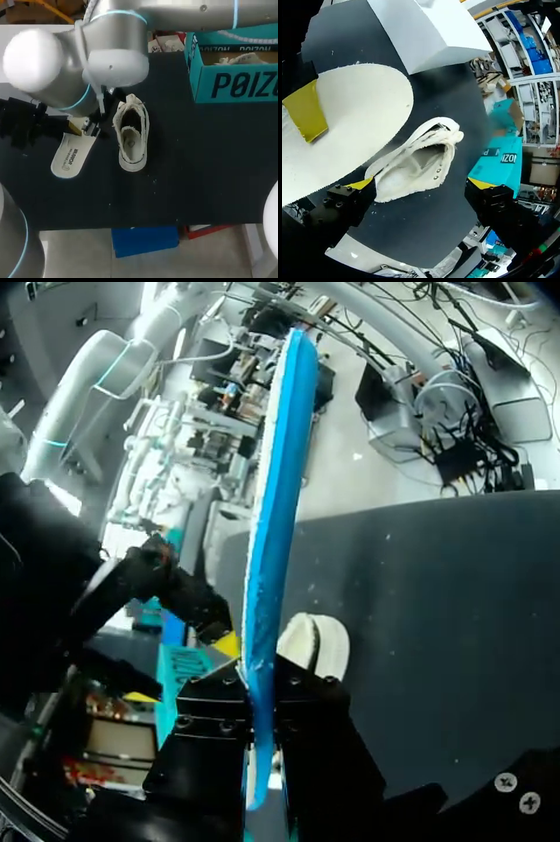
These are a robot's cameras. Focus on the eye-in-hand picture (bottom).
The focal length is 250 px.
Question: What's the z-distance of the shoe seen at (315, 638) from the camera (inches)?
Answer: I'd estimate 9.9 in.

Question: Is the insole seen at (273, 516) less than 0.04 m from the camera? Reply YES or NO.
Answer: NO

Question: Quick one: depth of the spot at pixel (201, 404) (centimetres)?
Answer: I'd say 169.4 cm.

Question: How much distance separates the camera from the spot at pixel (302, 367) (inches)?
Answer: The depth is 2.0 in.

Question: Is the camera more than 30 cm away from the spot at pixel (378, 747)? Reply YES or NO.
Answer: NO

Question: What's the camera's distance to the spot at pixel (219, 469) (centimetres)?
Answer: I'd estimate 324.9 cm.

